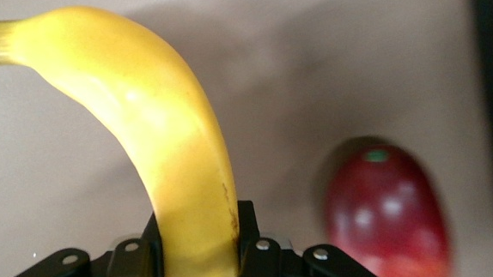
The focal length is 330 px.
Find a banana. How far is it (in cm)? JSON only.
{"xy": [112, 64], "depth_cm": 11.5}
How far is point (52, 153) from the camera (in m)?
0.214
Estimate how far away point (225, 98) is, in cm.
19.8
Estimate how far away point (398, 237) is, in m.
0.160
